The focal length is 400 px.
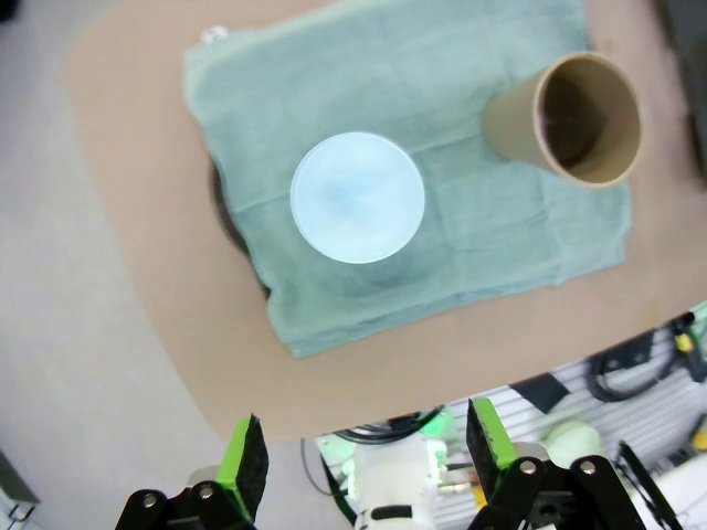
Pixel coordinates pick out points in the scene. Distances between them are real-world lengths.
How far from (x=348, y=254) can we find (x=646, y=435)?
909mm

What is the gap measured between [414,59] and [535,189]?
0.593 feet

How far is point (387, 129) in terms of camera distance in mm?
365

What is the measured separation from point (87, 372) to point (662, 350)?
170.4cm

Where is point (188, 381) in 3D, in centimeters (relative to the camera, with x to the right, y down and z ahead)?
(-20.2, 13.6, 46.6)

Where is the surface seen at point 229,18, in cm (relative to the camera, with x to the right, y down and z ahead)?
(-11.8, -25.2, 32.7)

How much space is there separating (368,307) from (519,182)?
20.7 centimetres

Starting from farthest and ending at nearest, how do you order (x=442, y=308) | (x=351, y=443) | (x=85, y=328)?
(x=85, y=328)
(x=351, y=443)
(x=442, y=308)

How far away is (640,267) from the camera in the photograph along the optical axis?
0.436 meters

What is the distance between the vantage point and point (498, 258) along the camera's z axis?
409 mm

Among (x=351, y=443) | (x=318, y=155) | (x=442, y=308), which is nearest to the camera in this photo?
(x=318, y=155)

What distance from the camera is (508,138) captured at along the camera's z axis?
0.286 m

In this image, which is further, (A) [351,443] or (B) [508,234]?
(A) [351,443]

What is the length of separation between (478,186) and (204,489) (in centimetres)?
36.8

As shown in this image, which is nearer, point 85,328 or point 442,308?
point 442,308

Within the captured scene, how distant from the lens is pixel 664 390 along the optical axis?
679 millimetres

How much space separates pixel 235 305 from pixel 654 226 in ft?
1.754

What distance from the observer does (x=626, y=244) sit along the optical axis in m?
0.424

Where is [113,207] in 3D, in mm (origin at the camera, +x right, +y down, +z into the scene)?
(-261, -74, 388)

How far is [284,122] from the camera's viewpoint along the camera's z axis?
1.179 feet

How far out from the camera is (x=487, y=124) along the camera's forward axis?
0.338 metres

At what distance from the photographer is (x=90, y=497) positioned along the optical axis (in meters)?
1.474
